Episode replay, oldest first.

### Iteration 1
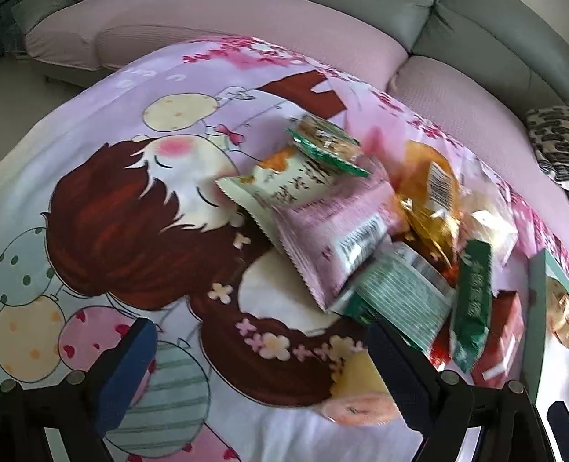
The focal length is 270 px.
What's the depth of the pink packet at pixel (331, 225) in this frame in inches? 5.9 inches
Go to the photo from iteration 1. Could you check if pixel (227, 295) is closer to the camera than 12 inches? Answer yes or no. yes
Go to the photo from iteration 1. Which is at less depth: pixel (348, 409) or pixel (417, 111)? pixel (348, 409)

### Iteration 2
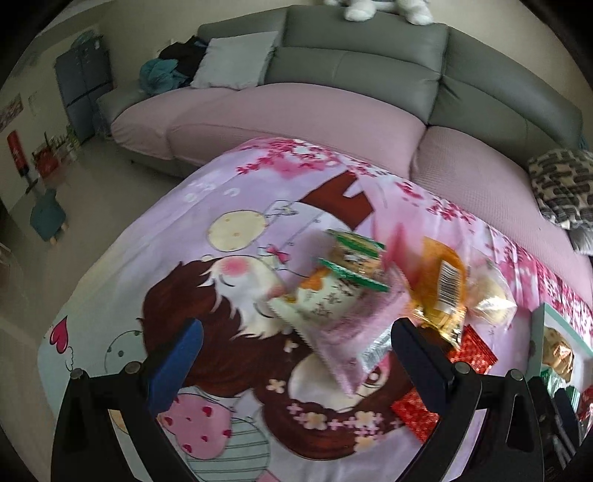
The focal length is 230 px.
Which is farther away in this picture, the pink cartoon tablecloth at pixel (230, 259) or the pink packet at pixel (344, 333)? the pink cartoon tablecloth
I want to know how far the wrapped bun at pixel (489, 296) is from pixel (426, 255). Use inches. 3.3 inches
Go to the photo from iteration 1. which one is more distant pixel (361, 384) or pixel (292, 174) pixel (292, 174)
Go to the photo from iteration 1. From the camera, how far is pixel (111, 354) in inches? 2.7 inches
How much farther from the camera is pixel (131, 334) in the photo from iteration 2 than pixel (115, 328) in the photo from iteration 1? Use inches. 1.8 inches
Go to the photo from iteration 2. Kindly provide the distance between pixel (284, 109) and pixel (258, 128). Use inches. 4.8 inches
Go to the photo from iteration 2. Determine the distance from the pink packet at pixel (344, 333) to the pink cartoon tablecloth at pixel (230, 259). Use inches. 5.2 inches
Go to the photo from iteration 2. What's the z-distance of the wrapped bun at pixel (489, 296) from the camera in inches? 6.2 inches
